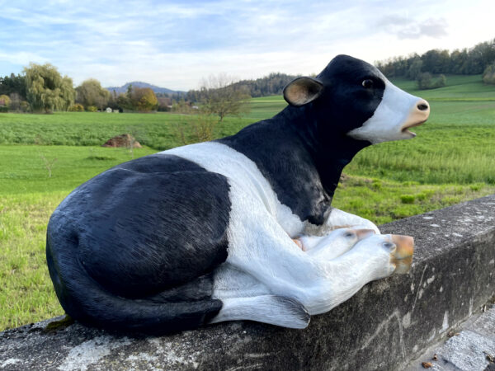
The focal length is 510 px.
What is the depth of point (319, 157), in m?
1.217
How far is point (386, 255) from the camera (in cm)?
108.3
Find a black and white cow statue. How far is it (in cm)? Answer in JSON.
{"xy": [238, 217], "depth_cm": 101.6}
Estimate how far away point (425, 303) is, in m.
1.386
